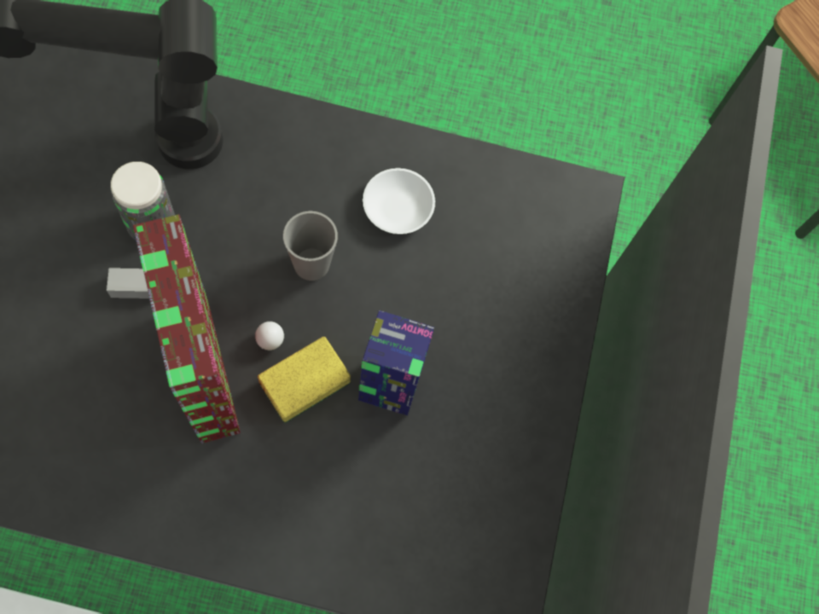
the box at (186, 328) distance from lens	114 cm
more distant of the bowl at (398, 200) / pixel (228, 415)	The bowl at (398, 200)
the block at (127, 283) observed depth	144 cm
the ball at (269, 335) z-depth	142 cm
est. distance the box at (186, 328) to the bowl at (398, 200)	50 cm
